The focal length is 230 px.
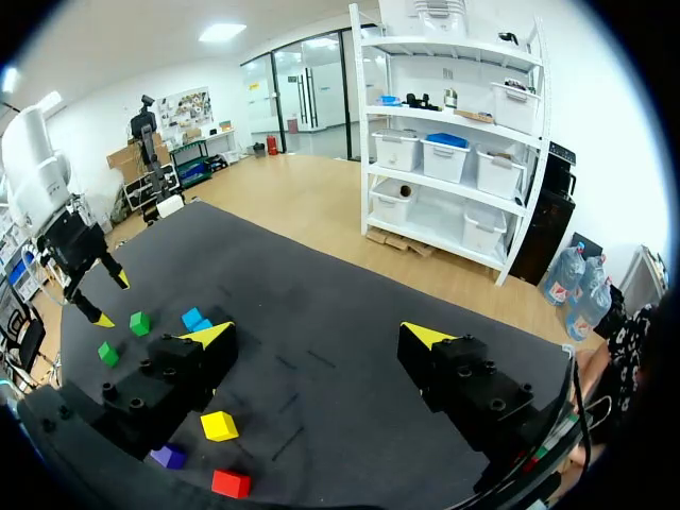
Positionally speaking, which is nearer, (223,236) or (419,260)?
(223,236)

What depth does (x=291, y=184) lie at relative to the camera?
2666 mm

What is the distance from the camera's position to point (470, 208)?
1.264 metres

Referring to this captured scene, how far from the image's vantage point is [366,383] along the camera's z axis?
0.776 feet

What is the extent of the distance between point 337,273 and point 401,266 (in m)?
1.128

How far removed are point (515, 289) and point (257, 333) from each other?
159.6 cm

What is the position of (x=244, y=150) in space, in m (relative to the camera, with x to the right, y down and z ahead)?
(-1.604, -1.938, 3.978)

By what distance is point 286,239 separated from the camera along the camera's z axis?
49.5 centimetres

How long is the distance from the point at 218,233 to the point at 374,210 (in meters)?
1.241

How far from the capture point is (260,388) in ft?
0.778

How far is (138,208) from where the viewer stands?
2538 mm

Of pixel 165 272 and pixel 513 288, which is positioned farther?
pixel 513 288

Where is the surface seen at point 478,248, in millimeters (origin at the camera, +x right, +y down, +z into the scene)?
(978, 3, 1198)

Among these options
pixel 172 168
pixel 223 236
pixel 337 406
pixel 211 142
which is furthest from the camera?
pixel 211 142

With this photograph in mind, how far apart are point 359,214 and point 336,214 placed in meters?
0.211

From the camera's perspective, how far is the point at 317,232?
1.824 metres

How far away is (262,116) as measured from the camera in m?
3.677

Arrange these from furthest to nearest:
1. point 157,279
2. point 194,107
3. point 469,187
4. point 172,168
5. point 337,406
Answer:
point 194,107
point 172,168
point 469,187
point 157,279
point 337,406

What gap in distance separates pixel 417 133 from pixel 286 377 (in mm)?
1605

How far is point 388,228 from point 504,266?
0.862m

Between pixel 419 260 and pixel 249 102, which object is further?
pixel 249 102

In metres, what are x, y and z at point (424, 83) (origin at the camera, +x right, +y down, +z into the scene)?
(0.717, -1.192, 1.188)

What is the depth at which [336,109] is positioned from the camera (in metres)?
2.956
